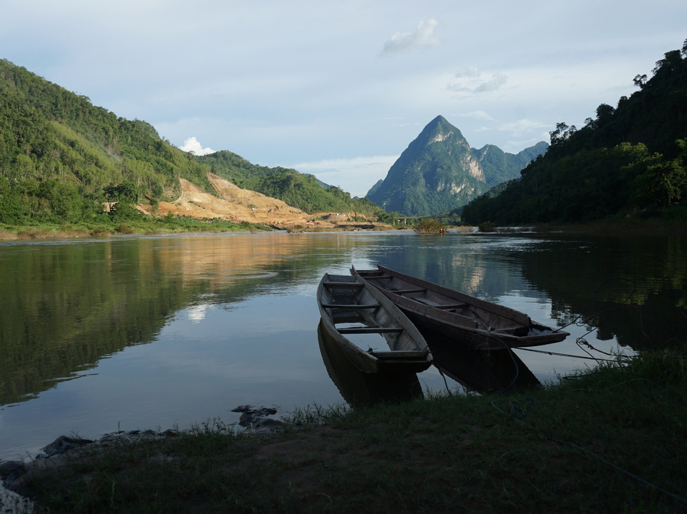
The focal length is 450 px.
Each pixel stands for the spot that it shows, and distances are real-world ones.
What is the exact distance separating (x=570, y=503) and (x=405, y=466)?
4.28 ft

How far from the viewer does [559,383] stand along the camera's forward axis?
6.68 m

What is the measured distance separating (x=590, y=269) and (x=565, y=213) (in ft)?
190

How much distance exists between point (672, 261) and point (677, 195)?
39.2m

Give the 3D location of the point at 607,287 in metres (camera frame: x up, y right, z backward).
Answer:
(-1.09, 9.52, -16.12)

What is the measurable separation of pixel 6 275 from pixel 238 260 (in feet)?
45.5

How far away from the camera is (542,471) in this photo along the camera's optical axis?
3.74 metres

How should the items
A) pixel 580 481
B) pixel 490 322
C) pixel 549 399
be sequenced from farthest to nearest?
pixel 490 322 > pixel 549 399 > pixel 580 481

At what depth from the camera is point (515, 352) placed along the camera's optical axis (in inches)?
367

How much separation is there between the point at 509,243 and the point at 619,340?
3895 centimetres

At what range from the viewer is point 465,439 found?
14.8 ft

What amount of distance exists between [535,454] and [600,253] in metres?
29.4

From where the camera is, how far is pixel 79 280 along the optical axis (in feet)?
65.5

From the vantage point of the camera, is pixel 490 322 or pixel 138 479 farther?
pixel 490 322

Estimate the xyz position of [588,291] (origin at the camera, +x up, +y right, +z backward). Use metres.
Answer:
(-1.19, 8.58, -15.70)

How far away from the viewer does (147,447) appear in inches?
185

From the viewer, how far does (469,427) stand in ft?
15.7

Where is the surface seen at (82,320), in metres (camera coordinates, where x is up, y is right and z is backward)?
(-1.71, -7.04, -12.06)

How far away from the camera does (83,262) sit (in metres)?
28.4

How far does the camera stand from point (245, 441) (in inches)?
193

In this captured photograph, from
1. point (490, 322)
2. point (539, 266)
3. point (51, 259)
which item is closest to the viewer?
point (490, 322)

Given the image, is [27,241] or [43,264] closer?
[43,264]

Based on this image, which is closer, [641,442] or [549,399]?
[641,442]
